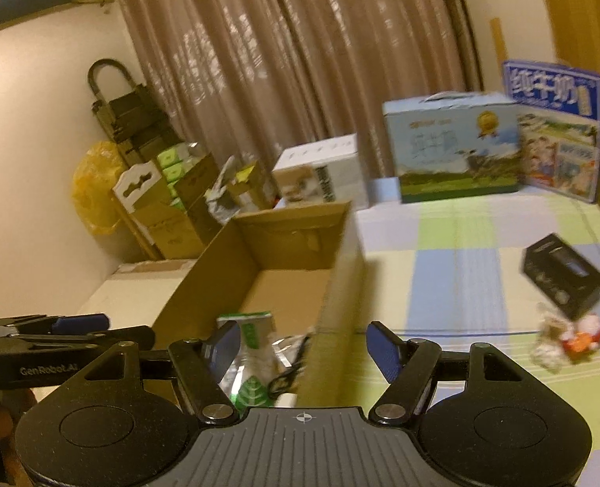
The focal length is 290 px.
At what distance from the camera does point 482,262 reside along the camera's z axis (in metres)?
0.403

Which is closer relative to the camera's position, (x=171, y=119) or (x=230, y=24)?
(x=230, y=24)

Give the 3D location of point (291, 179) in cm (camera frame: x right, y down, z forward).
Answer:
(-1.7, -13.5, 60.9)

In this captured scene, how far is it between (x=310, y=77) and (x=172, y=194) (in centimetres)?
92.7

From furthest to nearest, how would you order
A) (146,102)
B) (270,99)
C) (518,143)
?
(146,102), (270,99), (518,143)

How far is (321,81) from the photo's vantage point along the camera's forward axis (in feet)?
4.279

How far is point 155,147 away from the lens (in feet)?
5.456

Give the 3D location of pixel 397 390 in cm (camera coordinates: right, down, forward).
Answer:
(2.4, 3.6, 6.3)

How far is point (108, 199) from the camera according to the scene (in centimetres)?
122.7

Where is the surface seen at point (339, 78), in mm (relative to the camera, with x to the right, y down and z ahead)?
(200, -847, 1326)

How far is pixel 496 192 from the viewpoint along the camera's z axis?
0.518 m

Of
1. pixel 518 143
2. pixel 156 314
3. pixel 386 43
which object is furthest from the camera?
pixel 386 43

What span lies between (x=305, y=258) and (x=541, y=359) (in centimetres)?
40.1

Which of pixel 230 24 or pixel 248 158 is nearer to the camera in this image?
pixel 230 24

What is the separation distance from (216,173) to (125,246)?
28.60 inches

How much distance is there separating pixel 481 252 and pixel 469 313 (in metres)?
0.131

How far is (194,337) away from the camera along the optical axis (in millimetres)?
384

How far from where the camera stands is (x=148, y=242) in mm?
1327

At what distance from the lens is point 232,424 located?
0.052m

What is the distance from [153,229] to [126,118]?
34.24 inches

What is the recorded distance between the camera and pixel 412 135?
1.648ft

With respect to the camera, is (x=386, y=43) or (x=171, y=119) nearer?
(x=386, y=43)

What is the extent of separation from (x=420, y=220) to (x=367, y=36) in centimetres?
113.8
